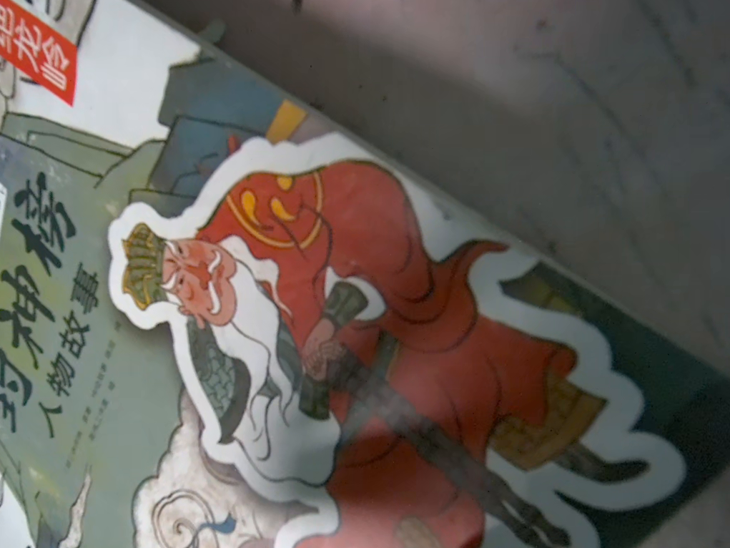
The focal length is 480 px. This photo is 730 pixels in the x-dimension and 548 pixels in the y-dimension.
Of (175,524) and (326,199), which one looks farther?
(175,524)

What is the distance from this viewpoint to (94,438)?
0.121 metres

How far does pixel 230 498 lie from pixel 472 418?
2.31 inches

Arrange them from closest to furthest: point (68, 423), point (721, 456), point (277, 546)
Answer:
point (721, 456), point (277, 546), point (68, 423)

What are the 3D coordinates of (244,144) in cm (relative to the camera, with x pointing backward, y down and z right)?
(-9.3, -2.3, -2.3)

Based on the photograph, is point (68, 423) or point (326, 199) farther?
point (68, 423)

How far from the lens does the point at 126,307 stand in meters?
0.112

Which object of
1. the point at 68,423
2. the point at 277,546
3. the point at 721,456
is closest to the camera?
the point at 721,456

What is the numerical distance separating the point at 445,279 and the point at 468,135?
0.027 meters

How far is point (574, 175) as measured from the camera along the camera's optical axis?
85mm

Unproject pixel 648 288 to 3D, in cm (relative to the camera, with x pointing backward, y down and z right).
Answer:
(-8.1, 0.3, 4.4)

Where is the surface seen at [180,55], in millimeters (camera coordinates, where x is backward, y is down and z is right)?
(-99, -41, -38)

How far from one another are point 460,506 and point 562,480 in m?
0.017

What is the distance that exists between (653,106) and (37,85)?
0.134 meters

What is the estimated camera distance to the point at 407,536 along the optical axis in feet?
0.290

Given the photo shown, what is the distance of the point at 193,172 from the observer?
0.323ft

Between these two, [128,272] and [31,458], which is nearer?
[128,272]

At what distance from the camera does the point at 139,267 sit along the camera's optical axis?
108 millimetres

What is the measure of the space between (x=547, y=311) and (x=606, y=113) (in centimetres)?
3.1

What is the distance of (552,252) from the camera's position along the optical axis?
0.088m

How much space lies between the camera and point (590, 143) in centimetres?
8.3

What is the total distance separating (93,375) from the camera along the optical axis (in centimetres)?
11.9

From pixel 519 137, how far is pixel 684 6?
25 millimetres
